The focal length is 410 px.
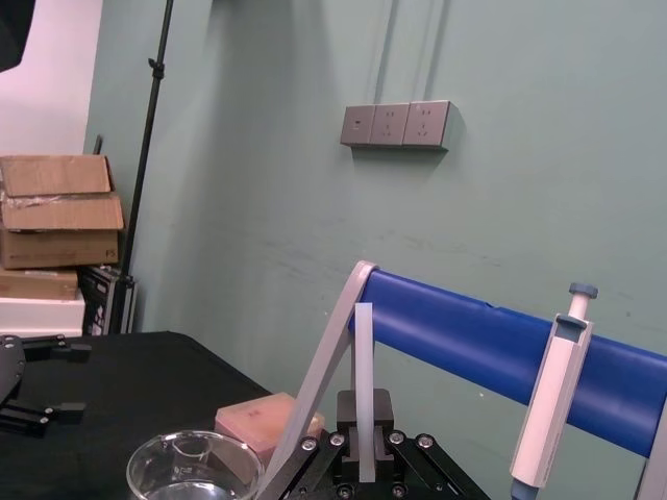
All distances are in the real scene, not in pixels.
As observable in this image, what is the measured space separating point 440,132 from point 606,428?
1.984ft

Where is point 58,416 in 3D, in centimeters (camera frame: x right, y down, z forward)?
(-24.3, 13.9, 35.4)

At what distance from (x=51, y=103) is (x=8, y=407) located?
2.487 meters

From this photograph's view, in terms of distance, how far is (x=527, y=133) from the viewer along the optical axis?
700 millimetres

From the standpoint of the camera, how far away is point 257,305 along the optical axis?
3.851 feet

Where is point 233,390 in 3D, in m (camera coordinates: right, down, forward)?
(-0.171, 0.220, 0.675)

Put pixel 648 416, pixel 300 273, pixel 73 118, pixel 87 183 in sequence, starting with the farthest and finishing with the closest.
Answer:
pixel 73 118
pixel 87 183
pixel 300 273
pixel 648 416

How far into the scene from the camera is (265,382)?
113.2cm

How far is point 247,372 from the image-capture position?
3.905ft

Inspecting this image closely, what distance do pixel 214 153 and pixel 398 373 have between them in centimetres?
96.0

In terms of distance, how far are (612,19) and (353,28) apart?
55.5 centimetres

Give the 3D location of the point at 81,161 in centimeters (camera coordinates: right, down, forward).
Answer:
(-104.2, -38.6, 165.7)

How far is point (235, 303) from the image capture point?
1.251 meters

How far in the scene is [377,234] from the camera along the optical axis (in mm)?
903

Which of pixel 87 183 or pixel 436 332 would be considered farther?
pixel 87 183

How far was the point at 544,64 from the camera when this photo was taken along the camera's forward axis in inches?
27.11

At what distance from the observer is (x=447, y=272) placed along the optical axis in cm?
78.6

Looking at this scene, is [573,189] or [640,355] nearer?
[640,355]

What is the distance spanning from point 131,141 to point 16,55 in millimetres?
877

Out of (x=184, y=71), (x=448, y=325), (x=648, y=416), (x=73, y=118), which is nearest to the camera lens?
(x=648, y=416)

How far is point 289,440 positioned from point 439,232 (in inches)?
20.47

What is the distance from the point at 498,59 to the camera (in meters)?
0.741

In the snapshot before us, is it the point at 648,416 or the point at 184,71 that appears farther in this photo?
the point at 184,71
